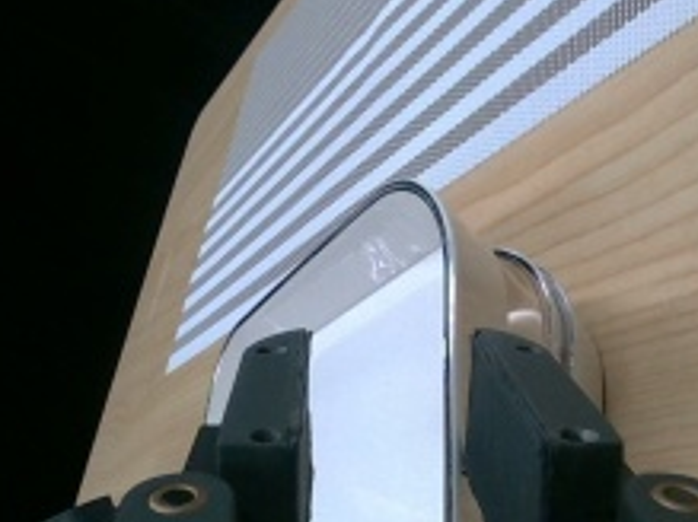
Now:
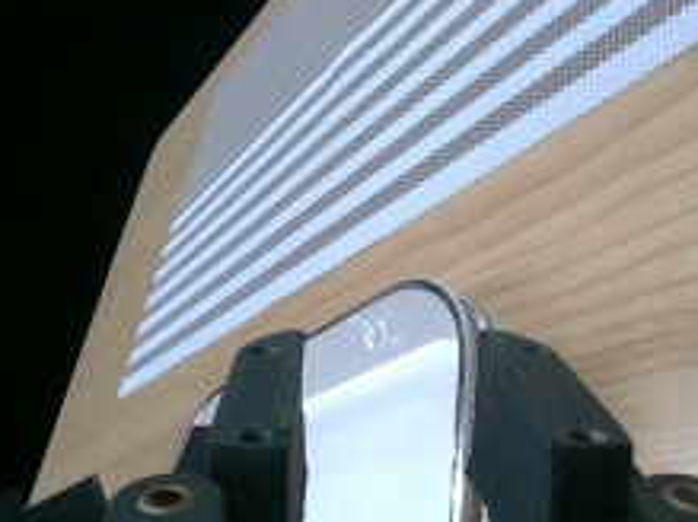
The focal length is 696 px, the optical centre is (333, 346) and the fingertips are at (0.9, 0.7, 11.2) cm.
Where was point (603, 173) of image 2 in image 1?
[671, 112]
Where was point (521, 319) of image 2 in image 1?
[582, 272]
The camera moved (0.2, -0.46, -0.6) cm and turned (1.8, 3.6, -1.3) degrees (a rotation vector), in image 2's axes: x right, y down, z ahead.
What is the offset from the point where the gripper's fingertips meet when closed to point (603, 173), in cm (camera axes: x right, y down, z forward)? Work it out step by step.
In image 1: (671, 112)
Lens distortion: small
Corrected for the turn = (671, 112) rotated by (-1.8, -3.6, 1.3) degrees = (620, 149)
Shift in y = 149 − 173 = -24 px
Pixels from centre = 149 − 346 = -197 px
Depth = (focal length × move down − pixels from centre × move ahead) ÷ shift = (696 × (-0.46) − (-197) × (-0.6)) ÷ (-24) = (-320.16 − 118.2) ÷ (-24) = -438.36 ÷ (-24) = 18.3 cm
Right of the camera = (x − centre x) × depth ÷ focal length = (603 − 333) × 18.3 ÷ 696 = 7.1 cm
Down from the camera = (y − centre y) × depth ÷ focal length = (173 − 346) × 18.3 ÷ 696 = -4.5 cm
From the fingertips = (right, down, depth) − fingertips = (7.1, -4.5, 18.3) − (0.9, 0.7, 11.2) = (6.2, -5.2, 7.1) cm
Would the fingertips close on that exact spot? no
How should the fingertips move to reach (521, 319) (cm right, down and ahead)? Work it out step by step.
In image 1: (582, 272)
Lens distortion: small
Corrected for the turn = (582, 272) rotated by (-1.8, -3.6, 1.3) degrees = (534, 300)
Shift in y = 300 − 319 = -19 px
Pixels from centre = 300 − 346 = -46 px
Depth = (focal length × move down − pixels from centre × move ahead) ÷ shift = (696 × (-0.46) − (-46) × (-0.6)) ÷ (-19) = (-320.16 − 27.6) ÷ (-19) = -347.76 ÷ (-19) = 18.3 cm
Right of the camera = (x − centre x) × depth ÷ focal length = (521 − 333) × 18.3 ÷ 696 = 4.9 cm
Down from the camera = (y − centre y) × depth ÷ focal length = (319 − 346) × 18.3 ÷ 696 = -0.7 cm
From the fingertips = (right, down, depth) − fingertips = (4.9, -0.7, 18.3) − (0.9, 0.7, 11.2) = (4.0, -1.4, 7.1) cm
Would the fingertips close on that exact spot? no
